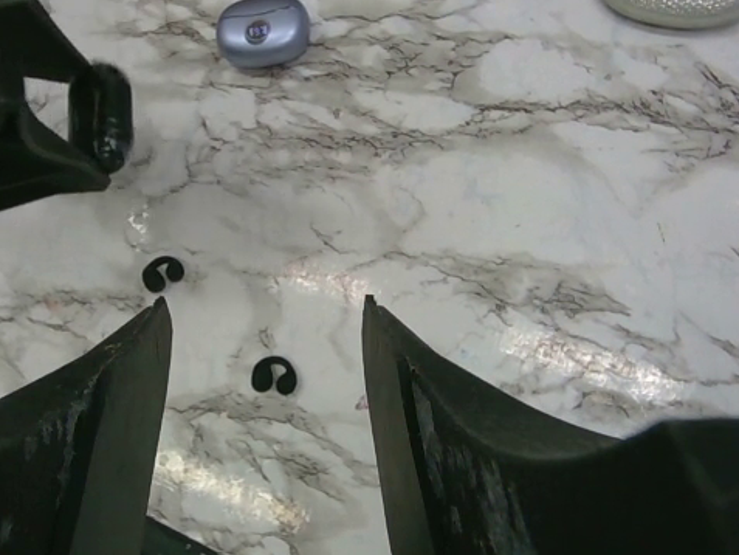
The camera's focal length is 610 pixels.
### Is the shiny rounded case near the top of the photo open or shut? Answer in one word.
Shut

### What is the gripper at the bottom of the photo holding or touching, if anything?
The gripper isn't holding anything; its jaws are open and empty.

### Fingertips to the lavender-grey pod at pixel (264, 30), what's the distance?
The fingertips are 291 mm from the lavender-grey pod at pixel (264, 30).

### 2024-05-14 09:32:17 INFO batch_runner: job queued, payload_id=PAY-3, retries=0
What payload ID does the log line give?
PAY-3

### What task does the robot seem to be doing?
Probably picking up small black earbuds

